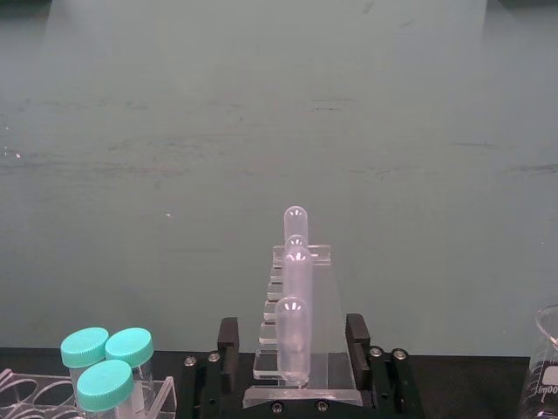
Please tell me whether point (297,41) or point (347,228) is farther from the camera.
[1] point (347,228)
[2] point (297,41)
[1]
Let me know the depth of point (108,91).
[1] 681 millimeters
[2] 2080 millimeters
[3] 1190 millimeters
[4] 3634 millimeters
[1]
Which is at less depth: point (135,94) or point (37,384)?
[1] point (135,94)
[2] point (37,384)
[2]
How far does the camera sit from point (140,218)?
[1] 4129 millimeters
[2] 765 millimeters
[3] 2354 millimeters
[4] 1342 millimeters
[2]
Please tell me the depth of point (139,291) as seen from the camera.
[1] 1165 millimeters
[2] 826 millimeters
[3] 586 millimeters
[4] 1642 millimeters
[2]
Tell me the distance between point (108,91) and point (135,94).
[1] 28 millimeters
[2] 56 millimeters
[2]
